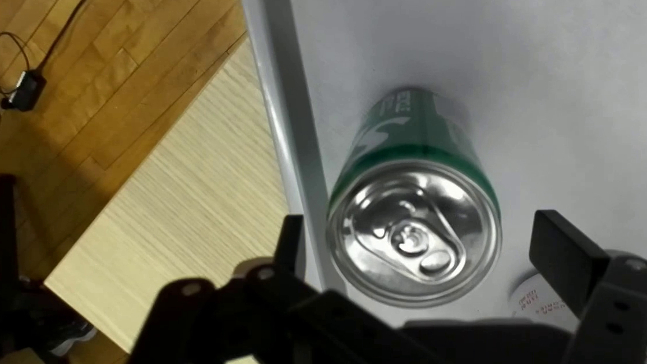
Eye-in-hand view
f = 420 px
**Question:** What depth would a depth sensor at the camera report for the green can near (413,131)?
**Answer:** 140 mm

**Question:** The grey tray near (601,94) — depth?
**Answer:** 196 mm

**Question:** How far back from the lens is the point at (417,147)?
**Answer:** 125 mm

